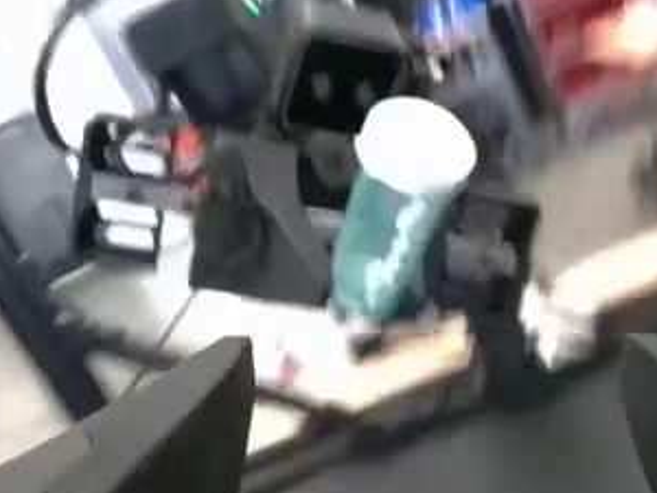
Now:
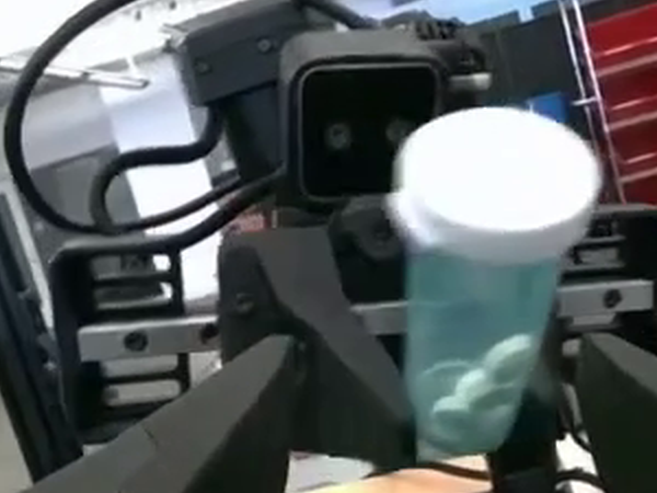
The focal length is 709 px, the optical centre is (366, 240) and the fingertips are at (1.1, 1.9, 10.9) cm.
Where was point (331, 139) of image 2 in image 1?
[316, 82]
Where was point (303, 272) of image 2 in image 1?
[271, 175]
